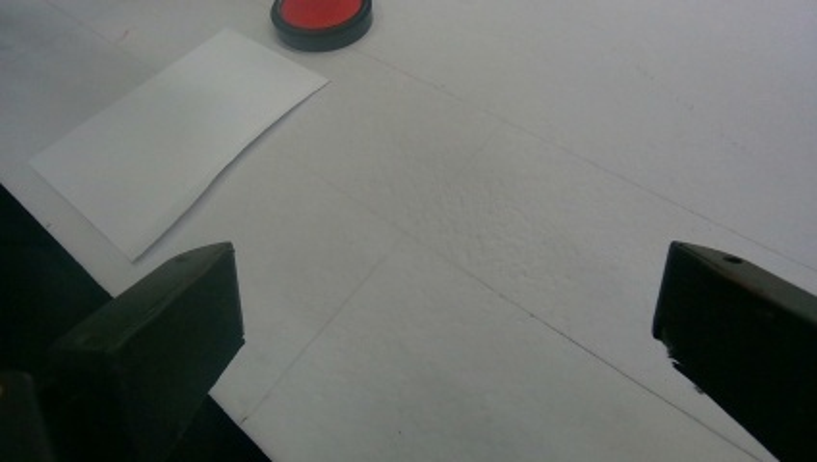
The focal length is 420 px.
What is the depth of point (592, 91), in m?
0.246
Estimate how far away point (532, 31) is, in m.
0.277
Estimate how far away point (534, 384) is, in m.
0.165
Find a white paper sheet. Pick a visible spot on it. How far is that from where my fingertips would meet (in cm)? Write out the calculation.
Where the fingertips would meet: pixel (440, 254), depth: about 11.2 cm
White paper sheet: pixel (131, 168), depth: about 23.2 cm
Forward = object depth - fingertip depth = 23.2 - 11.2 = 12.0 cm
Right of the fingertips: about -16.3 cm
Down from the fingertips: about -4.1 cm
Total distance = sqrt(forward^2 + right^2 + down^2) = sqrt(12.0^2 + (-16.3)^2 + (-4.1)^2) = 20.7 cm
